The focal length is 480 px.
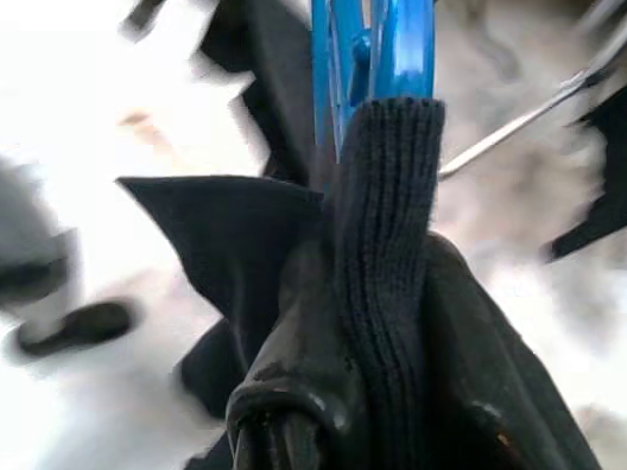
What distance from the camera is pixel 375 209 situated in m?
0.061

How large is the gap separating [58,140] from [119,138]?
0.356 ft

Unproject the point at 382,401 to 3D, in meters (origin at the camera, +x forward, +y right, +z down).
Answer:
(0.059, 0.009, 0.021)

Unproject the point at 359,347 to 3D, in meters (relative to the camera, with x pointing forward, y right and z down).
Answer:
(0.060, 0.006, 0.014)

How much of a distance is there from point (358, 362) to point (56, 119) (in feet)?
3.440

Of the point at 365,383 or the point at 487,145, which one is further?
the point at 487,145

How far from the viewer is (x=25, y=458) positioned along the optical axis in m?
0.720

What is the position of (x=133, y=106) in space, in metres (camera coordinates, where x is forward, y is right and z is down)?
(1.004, -0.375, -0.269)

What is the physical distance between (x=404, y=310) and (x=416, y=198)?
15 millimetres

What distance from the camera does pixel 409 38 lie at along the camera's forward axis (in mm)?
71

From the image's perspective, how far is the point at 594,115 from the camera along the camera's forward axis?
0.929m

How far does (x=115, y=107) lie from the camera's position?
0.990 meters

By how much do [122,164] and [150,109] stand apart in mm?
149

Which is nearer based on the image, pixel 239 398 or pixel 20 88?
pixel 239 398

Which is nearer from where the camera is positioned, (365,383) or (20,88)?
(365,383)

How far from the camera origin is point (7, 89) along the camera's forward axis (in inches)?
37.09

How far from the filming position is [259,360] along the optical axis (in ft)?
0.198

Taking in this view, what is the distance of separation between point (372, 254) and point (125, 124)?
1026 millimetres

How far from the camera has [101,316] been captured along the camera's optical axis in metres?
0.771

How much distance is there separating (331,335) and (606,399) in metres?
1.103

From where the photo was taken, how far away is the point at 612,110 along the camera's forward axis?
2.991 ft
